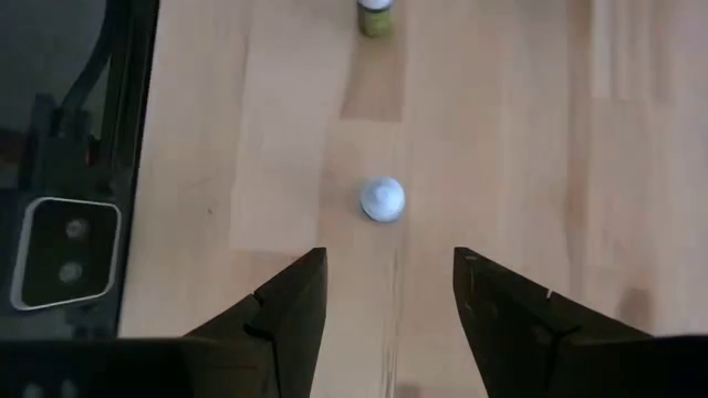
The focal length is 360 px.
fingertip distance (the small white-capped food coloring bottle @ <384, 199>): 4.1 cm
